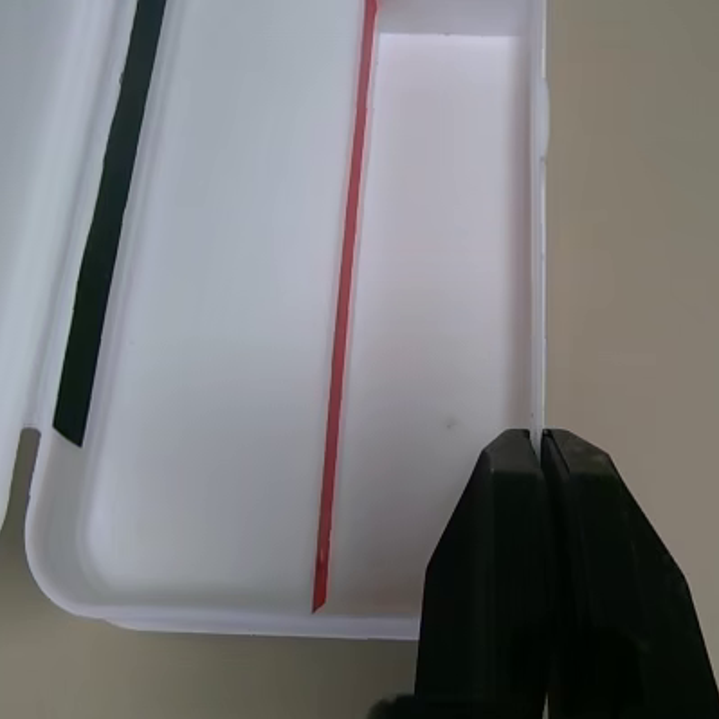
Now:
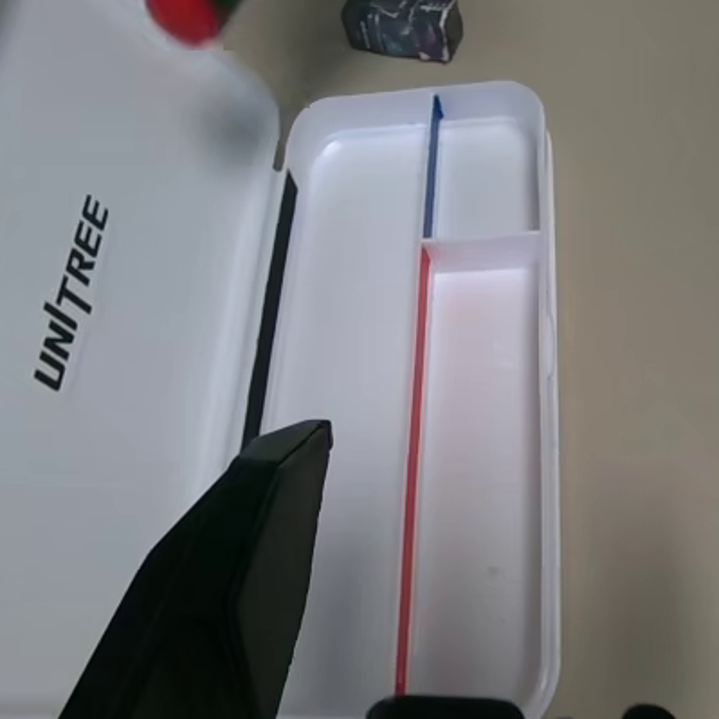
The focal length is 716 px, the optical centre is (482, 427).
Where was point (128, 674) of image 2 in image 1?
on the gripper
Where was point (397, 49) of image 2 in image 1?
out of view
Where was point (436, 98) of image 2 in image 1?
out of view
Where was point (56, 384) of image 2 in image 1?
out of view
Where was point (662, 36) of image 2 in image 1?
out of view
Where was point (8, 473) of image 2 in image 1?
out of view
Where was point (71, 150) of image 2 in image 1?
out of view
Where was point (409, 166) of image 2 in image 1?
out of view
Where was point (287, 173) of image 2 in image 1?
out of view
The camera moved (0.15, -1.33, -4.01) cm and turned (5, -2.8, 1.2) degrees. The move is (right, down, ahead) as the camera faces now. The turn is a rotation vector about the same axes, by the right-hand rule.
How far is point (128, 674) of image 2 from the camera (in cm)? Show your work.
Match in image 1: it moves with the camera, so can't triangulate
Depth ≈ 6.9 cm
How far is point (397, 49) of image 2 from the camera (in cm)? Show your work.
Match in image 1: out of view, so can't triangulate
Depth ≈ 26.3 cm
